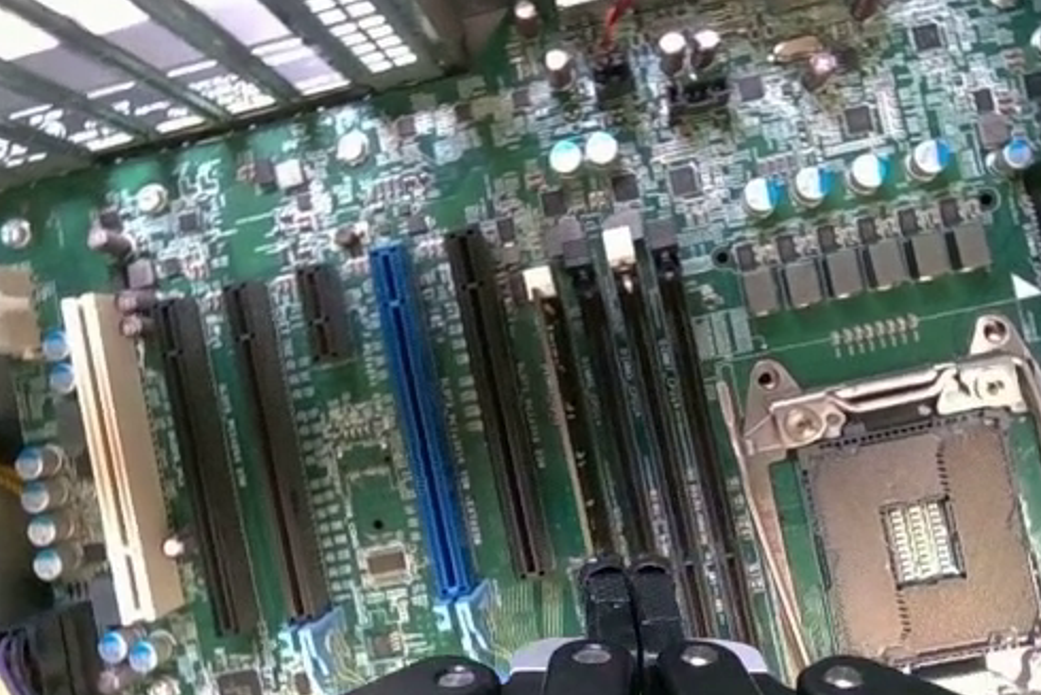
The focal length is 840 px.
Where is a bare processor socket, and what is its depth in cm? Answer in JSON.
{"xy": [925, 526], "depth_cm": 20.5}
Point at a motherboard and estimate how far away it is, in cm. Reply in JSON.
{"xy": [818, 154], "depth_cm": 21.0}
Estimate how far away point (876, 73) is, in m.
0.209
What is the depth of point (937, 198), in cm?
20.7
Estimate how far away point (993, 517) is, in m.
0.202
